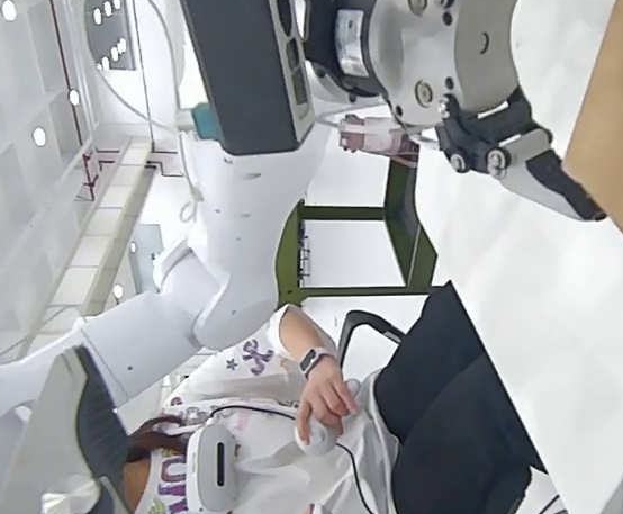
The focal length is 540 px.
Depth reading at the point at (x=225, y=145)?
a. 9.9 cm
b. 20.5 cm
b
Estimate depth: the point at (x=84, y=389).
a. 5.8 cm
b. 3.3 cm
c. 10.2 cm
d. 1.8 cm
c
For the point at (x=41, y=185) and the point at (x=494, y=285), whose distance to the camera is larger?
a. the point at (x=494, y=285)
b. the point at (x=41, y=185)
b
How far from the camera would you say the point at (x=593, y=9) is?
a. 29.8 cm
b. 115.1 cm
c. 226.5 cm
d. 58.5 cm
a
